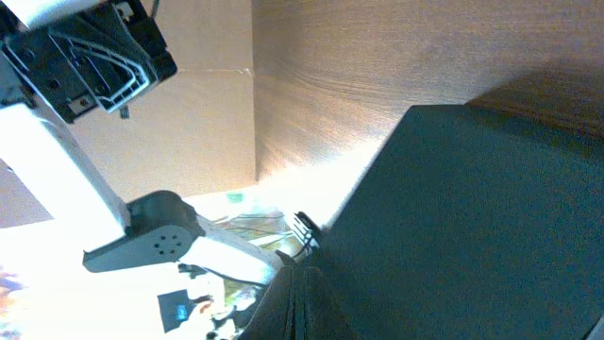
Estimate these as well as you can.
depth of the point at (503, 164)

I'd say 235 mm.

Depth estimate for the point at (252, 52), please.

About 949 mm from the camera.

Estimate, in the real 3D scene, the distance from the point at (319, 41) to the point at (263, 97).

Around 359 mm.

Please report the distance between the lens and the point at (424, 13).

Depth: 376 mm.

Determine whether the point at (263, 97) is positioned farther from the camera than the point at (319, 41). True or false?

true

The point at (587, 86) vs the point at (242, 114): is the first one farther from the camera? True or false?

false

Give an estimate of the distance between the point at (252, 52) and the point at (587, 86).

It comes to 850 mm.

